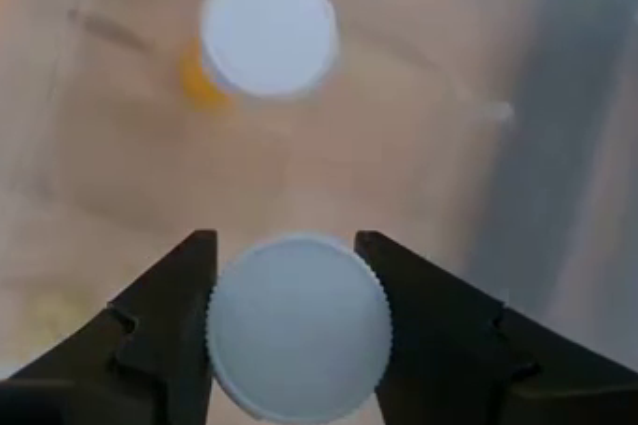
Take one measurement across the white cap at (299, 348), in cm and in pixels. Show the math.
Actual span ≈ 2.6 cm
Edge pixels: (299, 234), (299, 424)
Apparent span = 424 - 234 = 190 px
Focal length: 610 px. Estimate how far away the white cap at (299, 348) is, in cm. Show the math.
Distance from the camera = focal length * actual span / apparent span = 610 * 2.6 / 190 = 8.3 cm
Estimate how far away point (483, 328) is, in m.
0.07
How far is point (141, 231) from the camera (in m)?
0.18
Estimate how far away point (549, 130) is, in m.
0.20
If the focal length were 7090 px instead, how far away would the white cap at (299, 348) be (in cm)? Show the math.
Distance from the camera = focal length * actual span / apparent span = 7090 * 2.6 / 190 = 97.0 cm
